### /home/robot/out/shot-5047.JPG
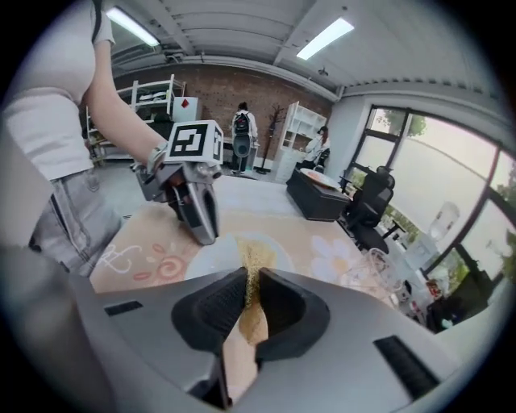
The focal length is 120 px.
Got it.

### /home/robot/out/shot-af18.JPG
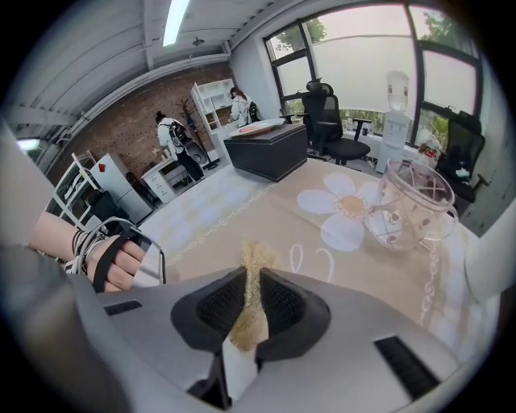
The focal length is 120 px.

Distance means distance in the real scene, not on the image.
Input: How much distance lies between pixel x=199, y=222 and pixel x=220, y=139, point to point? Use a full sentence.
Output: The distance of pixel x=199, y=222 from pixel x=220, y=139 is about 2.76 m.
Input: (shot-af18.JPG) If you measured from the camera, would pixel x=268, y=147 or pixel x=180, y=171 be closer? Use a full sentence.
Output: In the comparison between pixel x=268, y=147 and pixel x=180, y=171, the closer to the camera is pixel x=268, y=147.
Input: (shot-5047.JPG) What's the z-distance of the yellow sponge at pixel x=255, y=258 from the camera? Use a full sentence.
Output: The range from the camera to the yellow sponge at pixel x=255, y=258 is 0.11 m.
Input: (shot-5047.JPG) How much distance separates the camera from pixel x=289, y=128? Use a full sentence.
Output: Pixel x=289, y=128 sits 2.57 m from the camera.
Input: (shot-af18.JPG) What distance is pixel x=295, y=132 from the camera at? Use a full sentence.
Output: Pixel x=295, y=132 is at a depth of 0.23 m.
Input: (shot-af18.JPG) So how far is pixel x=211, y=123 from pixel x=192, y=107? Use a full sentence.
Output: A string stretched from pixel x=211, y=123 to pixel x=192, y=107 would measure 0.59 m.
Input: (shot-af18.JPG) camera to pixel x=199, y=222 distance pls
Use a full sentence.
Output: From the lens, pixel x=199, y=222 is about 0.24 m away.
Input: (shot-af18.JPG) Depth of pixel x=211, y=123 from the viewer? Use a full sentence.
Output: The camera's distance to pixel x=211, y=123 comes out to 2.37 m.
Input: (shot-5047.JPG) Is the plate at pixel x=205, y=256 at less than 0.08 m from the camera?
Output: no
